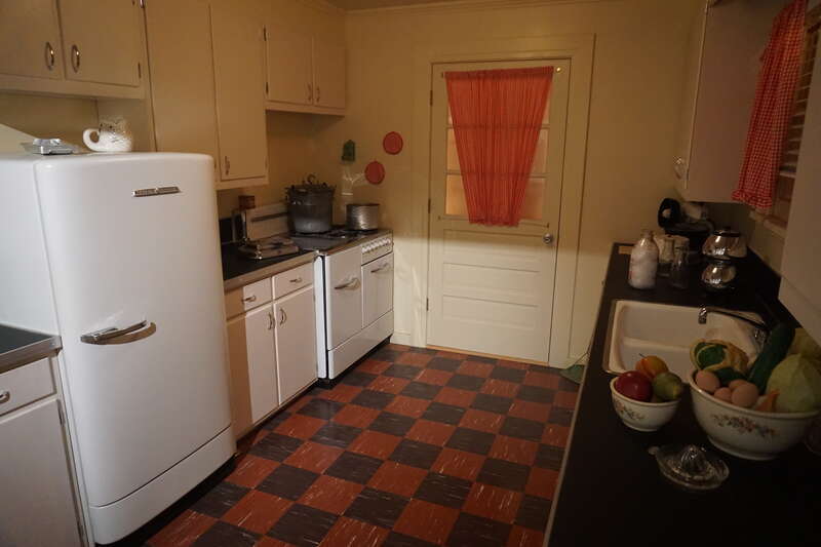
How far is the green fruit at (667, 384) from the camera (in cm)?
121.9
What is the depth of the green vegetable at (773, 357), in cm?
125.6
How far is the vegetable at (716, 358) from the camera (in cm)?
123.0
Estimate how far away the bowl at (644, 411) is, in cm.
127.8
